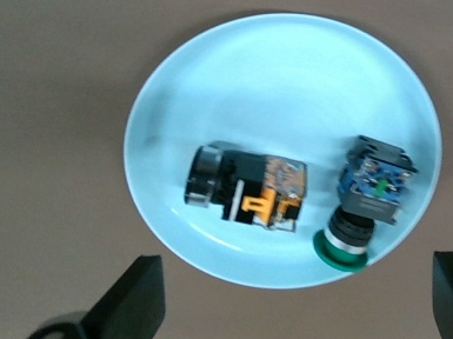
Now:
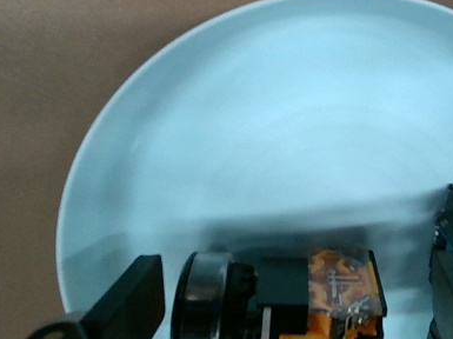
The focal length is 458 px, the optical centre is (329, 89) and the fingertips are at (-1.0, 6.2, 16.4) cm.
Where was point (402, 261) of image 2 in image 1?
[323, 174]
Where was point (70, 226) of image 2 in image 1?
[133, 128]
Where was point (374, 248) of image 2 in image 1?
[307, 163]
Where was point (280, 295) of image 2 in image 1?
[248, 175]
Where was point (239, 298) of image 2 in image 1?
[225, 174]
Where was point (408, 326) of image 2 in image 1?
[320, 214]
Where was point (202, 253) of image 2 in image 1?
[206, 147]
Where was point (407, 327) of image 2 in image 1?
[319, 215]
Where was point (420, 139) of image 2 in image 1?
[347, 105]
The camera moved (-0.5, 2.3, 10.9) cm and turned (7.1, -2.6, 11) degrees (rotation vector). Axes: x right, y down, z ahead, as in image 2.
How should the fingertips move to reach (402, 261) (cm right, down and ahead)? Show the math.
In image 1: (323, 174)
Lens distortion: small
With the camera's turn undone = (323, 174) rotated by (-7.1, 2.6, -11) degrees = (366, 232)
Shift in x = 366 - 402 = -36 px
Pixels from centre = 366 - 329 = 37 px
Depth = (focal length * move right - pixels from centre * move ahead) / shift = (458 * (-0.5) - 37 * 10.9) / (-36) = (-229 - 403.3) / (-36) = -632.3 / (-36) = 17.6 cm
Right of the camera = (x - centre x) * depth / focal length = (402 - 329) * 17.6 / 458 = 2.8 cm
Down from the camera = (y - centre y) * depth / focal length = (261 - 89) * 17.6 / 458 = 6.6 cm
From the fingertips = (right, down, depth) - fingertips = (2.8, 6.6, 17.6) - (-1.0, 6.2, 16.4) = (3.8, 0.4, 1.2) cm
If I closed now, would that point be between the fingertips? maybe
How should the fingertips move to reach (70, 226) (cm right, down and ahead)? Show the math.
In image 1: (133, 128)
Lens distortion: small
With the camera's turn undone = (133, 128) rotated by (-7.1, 2.6, -11) degrees = (169, 220)
Shift in x = 169 - 70 = 99 px
Pixels from centre = 169 - 329 = -160 px
Depth = (focal length * move right - pixels from centre * move ahead) / shift = (458 * (-0.5) - (-160) * 10.9) / 99 = (-229 - (-1744)) / 99 = 1515 / 99 = 15.3 cm
Right of the camera = (x - centre x) * depth / focal length = (70 - 329) * 15.3 / 458 = -8.7 cm
Down from the camera = (y - centre y) * depth / focal length = (226 - 89) * 15.3 / 458 = 4.6 cm
From the fingertips = (right, down, depth) - fingertips = (-8.7, 4.6, 15.3) - (-1.0, 6.2, 16.4) = (-7.7, -1.6, -1.1) cm
If I closed now, would that point be between the fingertips? no
